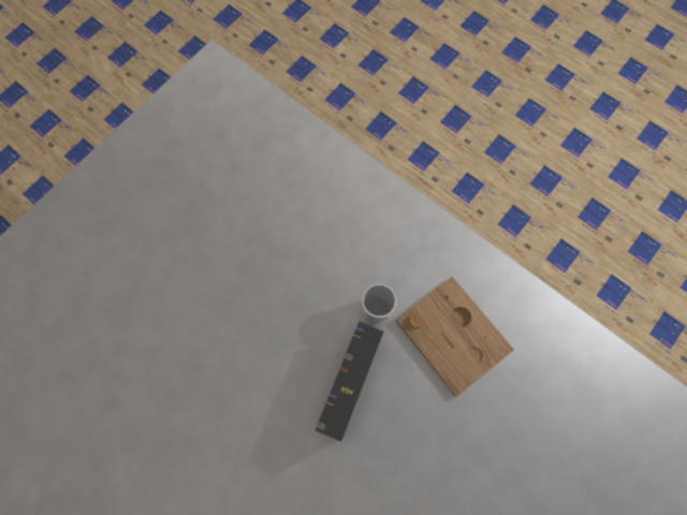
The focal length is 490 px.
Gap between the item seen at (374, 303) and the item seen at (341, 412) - 1.9 cm
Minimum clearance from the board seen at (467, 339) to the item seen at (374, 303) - 1.6 cm
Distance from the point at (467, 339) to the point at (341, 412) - 29.9 cm
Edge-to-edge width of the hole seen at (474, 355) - 3.3 cm
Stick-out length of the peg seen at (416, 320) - 1.2 cm
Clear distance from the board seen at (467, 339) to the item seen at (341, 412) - 4.5 cm
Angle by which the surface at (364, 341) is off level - 0°
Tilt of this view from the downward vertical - 17°
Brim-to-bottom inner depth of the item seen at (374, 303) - 9.1 cm
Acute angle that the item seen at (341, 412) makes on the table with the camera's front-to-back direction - 26°
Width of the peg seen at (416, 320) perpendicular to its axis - 2.9 cm
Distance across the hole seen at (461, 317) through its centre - 4.3 cm
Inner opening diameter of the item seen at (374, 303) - 6.0 cm
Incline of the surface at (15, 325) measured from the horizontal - 0°
